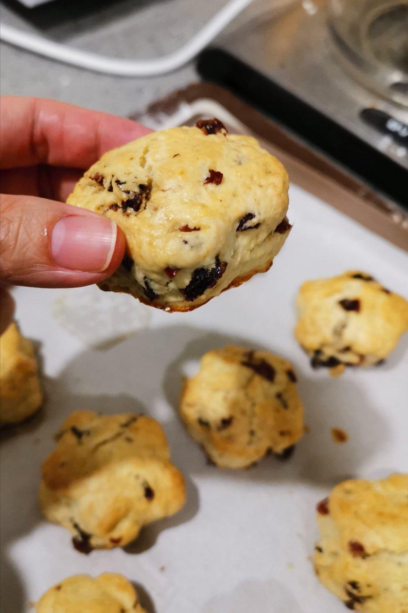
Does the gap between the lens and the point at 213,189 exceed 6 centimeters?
yes
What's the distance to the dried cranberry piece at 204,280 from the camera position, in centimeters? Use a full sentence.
From the lens, the dried cranberry piece at 204,280 is about 13.9 centimeters away.
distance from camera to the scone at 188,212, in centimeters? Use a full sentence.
The camera's distance to the scone at 188,212 comes out to 13.8 centimeters.
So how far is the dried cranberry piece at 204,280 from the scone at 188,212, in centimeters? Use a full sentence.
The straight-line distance between the dried cranberry piece at 204,280 and the scone at 188,212 is 1.4 centimeters.
